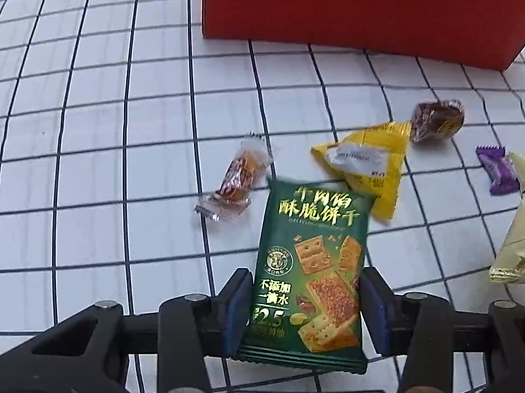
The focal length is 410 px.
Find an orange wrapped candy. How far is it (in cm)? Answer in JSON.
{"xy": [236, 176], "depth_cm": 24.2}
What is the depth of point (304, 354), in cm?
13.7
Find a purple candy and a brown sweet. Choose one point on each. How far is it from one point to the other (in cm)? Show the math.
Purple candy: at (497, 170), depth: about 29.0 cm
Brown sweet: at (437, 119), depth: about 27.0 cm
Difference across the image: about 6.6 cm
Depth difference = 29.0 - 27.0 = 2.0 cm
Total distance = sqrt(difference across the image^2 + depth difference^2) = sqrt(6.6^2 + 2.0^2) = 6.9 cm
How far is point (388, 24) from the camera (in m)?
0.302
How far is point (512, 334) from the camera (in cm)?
7.8
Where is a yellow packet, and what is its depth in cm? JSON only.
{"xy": [368, 161], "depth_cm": 24.6}
